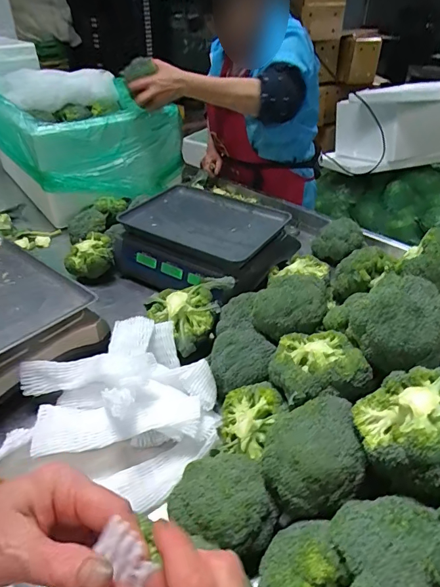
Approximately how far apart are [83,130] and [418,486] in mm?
1026

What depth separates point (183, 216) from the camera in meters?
0.974

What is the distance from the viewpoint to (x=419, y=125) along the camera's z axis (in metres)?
1.847

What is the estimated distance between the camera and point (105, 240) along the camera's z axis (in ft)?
3.073

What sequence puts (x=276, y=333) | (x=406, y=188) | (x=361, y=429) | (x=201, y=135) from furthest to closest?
(x=201, y=135) → (x=406, y=188) → (x=276, y=333) → (x=361, y=429)

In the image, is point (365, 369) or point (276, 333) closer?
point (365, 369)

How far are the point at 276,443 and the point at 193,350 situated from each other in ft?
0.945

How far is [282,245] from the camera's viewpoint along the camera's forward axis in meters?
0.942

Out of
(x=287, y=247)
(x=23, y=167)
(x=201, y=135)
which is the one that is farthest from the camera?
(x=201, y=135)

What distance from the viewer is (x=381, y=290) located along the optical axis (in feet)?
1.753

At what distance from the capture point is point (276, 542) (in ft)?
1.414

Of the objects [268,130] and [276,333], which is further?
[268,130]

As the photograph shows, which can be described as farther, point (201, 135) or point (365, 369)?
point (201, 135)

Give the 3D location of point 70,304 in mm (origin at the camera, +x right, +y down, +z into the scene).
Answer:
(-254, 20, 702)

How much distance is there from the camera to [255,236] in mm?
877

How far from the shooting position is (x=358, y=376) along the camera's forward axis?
512 millimetres

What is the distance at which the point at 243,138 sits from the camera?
1.278m

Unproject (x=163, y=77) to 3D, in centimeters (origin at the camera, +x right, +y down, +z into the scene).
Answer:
(-14.2, -54.4, 104.3)

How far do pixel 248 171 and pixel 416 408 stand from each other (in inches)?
42.03

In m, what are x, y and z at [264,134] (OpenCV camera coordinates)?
(0.125, -0.447, 1.166)

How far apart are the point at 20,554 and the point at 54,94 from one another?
151.5 cm

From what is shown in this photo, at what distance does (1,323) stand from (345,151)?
75.81 inches

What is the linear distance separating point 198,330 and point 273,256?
288 mm
